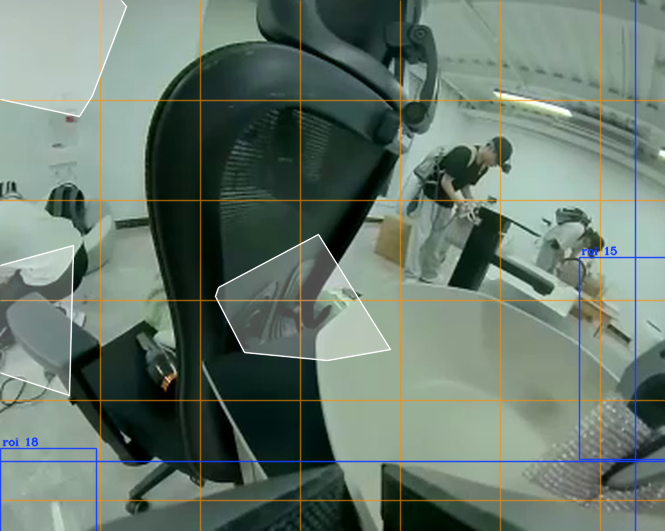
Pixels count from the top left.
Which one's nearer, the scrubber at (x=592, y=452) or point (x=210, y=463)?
scrubber at (x=592, y=452)
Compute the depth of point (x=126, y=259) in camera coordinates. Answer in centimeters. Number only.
205.7
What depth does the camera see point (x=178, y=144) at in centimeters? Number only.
14.1
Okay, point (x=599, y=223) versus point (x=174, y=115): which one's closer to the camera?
point (x=174, y=115)
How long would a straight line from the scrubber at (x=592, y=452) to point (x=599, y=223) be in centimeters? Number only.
517.1
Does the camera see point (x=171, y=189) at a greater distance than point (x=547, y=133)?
no
